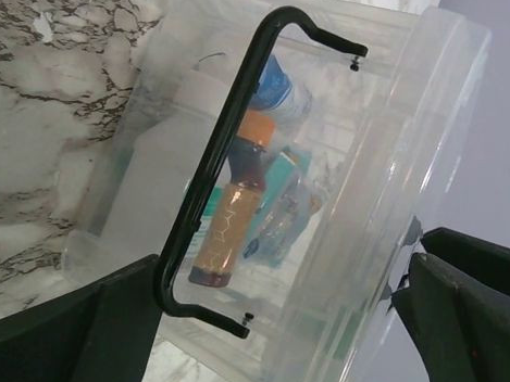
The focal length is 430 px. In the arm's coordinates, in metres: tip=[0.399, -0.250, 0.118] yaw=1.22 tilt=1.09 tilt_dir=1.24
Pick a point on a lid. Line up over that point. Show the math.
Lid: pixel (256, 129)
Spot straight below the gripper: (286, 261)
Error right in the image ≈ 0.068 m (measured parallel to the ground, though from here the point appears left of the landing spot)
Error up in the image ≈ -0.010 m (measured parallel to the ground, though from here the point appears above the landing spot)
Image right, in the arm's axes = (cos(yaw), sin(yaw)) = (cos(1.22), sin(1.22)) = (0.344, 0.939)
Image up, in the arm's axes = (-sin(yaw), cos(yaw)) = (-0.939, 0.344)
Move = error right × image right + error up × image up = 0.068 × (0.344, 0.939) + (-0.010) × (-0.939, 0.344) = (0.033, 0.060) m
Target = tip + move = (0.399, -0.250) + (0.033, 0.060) = (0.432, -0.190) m
Distance to move = √(0.033² + 0.060²) = 0.068 m
Lined up before the move (within 0.02 m)? 0.068 ≥ 0.02, so no
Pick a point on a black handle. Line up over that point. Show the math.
Black handle: pixel (285, 15)
Spot straight below the gripper: (286, 261)
Error right in the image ≈ 0.042 m
Error up in the image ≈ 0.065 m
Image right, in the arm's axes = (cos(yaw), sin(yaw)) = (cos(1.22), sin(1.22)) = (0.344, 0.939)
Image up, in the arm's axes = (-sin(yaw), cos(yaw)) = (-0.939, 0.344)
Move = error right × image right + error up × image up = 0.042 × (0.344, 0.939) + 0.065 × (-0.939, 0.344) = (-0.047, 0.062) m
Target = tip + move = (0.399, -0.250) + (-0.047, 0.062) = (0.352, -0.188) m
Distance to move = √((-0.047)² + 0.062²) = 0.078 m
Lined up before the move (within 0.02 m)? 0.078 ≥ 0.02, so no
